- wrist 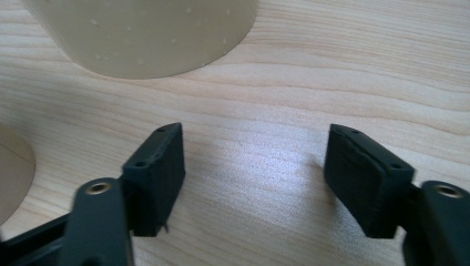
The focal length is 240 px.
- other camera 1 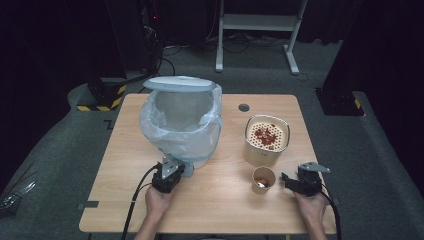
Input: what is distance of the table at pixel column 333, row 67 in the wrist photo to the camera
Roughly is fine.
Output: Roughly 0.14 meters
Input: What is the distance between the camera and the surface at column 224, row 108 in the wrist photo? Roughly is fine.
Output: Roughly 0.12 meters
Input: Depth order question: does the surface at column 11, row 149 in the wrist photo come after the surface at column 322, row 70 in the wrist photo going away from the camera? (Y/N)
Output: N
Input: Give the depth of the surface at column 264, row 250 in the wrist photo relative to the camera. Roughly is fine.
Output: Roughly 0.09 meters
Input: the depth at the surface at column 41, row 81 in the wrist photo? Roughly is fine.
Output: Roughly 0.13 meters
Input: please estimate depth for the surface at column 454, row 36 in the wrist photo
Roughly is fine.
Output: Roughly 0.15 meters
